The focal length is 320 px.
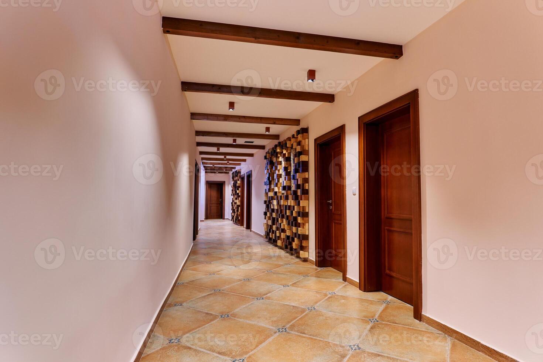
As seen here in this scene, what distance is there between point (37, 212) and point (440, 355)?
2.44 m

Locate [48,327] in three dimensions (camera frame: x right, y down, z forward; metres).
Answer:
(-0.68, 0.44, 0.96)

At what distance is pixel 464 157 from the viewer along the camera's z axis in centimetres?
236

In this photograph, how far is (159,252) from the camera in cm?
273

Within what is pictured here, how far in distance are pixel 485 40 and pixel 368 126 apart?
155cm

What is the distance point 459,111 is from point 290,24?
1.53 meters

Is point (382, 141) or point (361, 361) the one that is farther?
point (382, 141)

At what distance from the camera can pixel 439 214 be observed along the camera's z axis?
259cm

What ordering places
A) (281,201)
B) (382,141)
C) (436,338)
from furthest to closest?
(281,201), (382,141), (436,338)

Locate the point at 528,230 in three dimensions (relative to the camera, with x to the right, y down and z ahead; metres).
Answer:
(1.56, 0.30, 1.92)

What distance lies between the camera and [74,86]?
3.59 feet

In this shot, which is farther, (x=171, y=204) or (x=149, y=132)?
(x=171, y=204)

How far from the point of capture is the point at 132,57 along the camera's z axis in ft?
5.84

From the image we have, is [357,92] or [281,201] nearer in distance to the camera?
[357,92]

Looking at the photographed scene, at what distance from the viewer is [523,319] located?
6.34 ft

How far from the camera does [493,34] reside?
2.14m

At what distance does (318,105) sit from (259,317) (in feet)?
11.0

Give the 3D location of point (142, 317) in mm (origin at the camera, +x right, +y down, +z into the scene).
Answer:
(-889, 940, 2193)

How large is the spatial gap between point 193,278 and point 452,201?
10.5 feet

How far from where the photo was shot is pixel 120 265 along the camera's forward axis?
1.64 metres

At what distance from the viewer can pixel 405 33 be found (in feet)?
9.23

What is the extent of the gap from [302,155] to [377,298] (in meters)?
2.75

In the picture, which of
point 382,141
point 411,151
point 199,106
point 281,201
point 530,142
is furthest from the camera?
point 281,201
